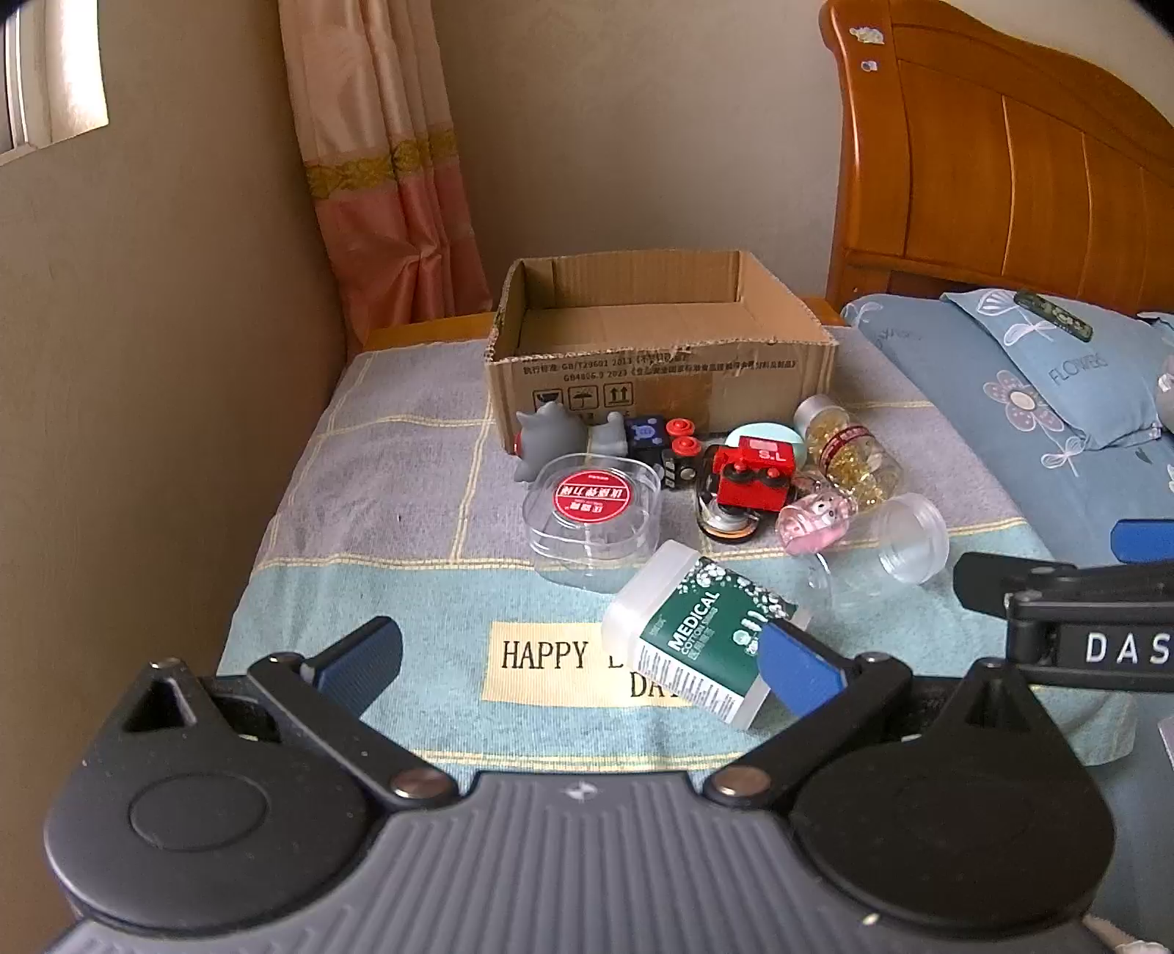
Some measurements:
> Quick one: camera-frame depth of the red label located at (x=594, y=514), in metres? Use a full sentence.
Along the camera's viewing axis, the red label located at (x=594, y=514) is 0.297 metres out.
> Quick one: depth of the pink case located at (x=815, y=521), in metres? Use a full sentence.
Along the camera's viewing axis, the pink case located at (x=815, y=521) is 0.299 metres out.
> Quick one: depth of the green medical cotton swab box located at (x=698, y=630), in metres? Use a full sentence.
Along the camera's viewing axis, the green medical cotton swab box located at (x=698, y=630) is 0.233 metres out.
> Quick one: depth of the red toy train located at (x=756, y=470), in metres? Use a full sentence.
Along the camera's viewing axis, the red toy train located at (x=756, y=470) is 0.317 metres out.
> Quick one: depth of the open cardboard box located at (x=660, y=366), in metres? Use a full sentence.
Along the camera's viewing axis, the open cardboard box located at (x=660, y=366) is 0.360 metres out.
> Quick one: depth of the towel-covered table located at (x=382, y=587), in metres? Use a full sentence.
Along the camera's viewing axis, the towel-covered table located at (x=382, y=587) is 0.314 metres out.
